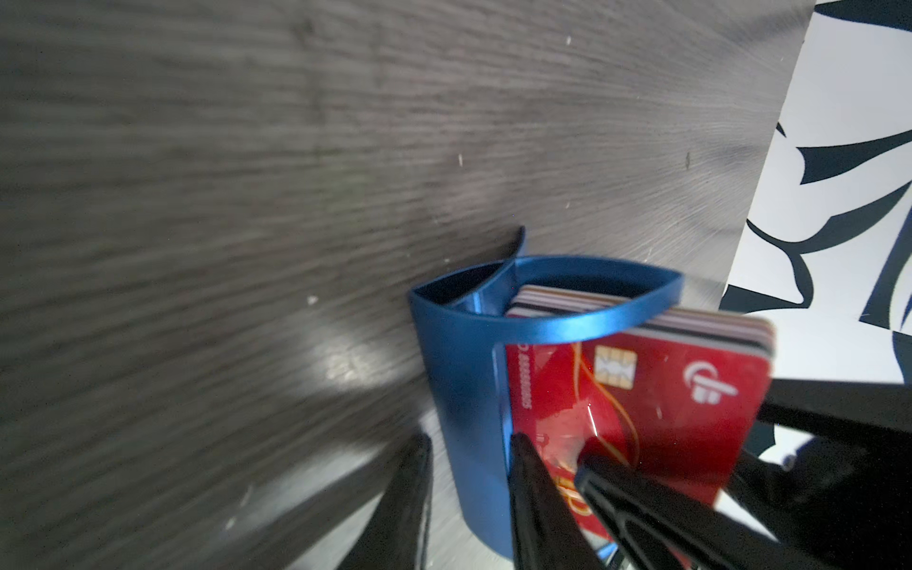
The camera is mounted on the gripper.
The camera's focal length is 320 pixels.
If I crop the image to keep only what lies left of the gripper, will the credit cards at pixel (655, 395) still be in the crop?
[1] yes
[2] no
Answer: [2]
After mirroring the image top-to-bottom, on which side of the gripper, right or left, would the credit cards at pixel (655, 395) sit?
[1] left
[2] right
Answer: [2]
